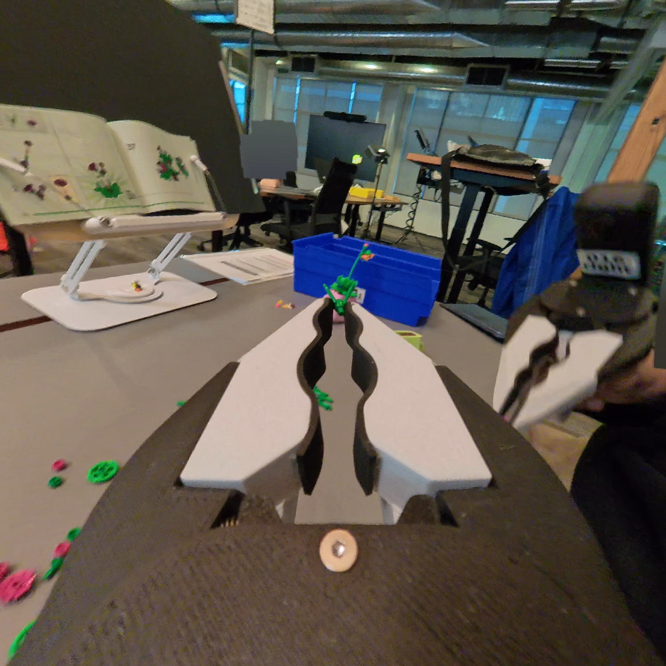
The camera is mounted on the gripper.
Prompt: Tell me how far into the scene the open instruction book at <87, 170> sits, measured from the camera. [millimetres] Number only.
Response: 355

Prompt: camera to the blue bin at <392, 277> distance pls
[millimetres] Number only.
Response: 580

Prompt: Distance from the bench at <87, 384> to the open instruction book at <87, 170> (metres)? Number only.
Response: 0.230

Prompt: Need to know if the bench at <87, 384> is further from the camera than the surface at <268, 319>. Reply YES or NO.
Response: NO

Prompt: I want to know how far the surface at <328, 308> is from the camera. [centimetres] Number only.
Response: 12.7

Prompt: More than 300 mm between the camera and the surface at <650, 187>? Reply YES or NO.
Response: NO

